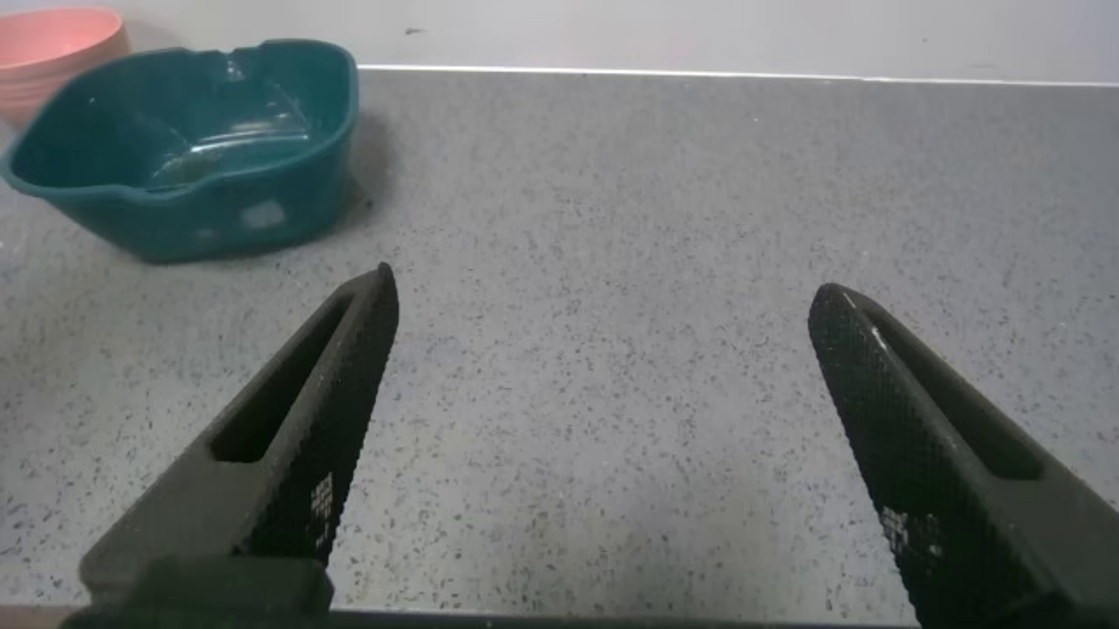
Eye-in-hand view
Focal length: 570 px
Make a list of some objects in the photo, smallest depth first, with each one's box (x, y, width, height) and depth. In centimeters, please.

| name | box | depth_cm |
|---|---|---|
| teal plastic container | [0, 40, 358, 222] | 46.9 |
| pink plastic bowl | [0, 7, 129, 119] | 53.8 |

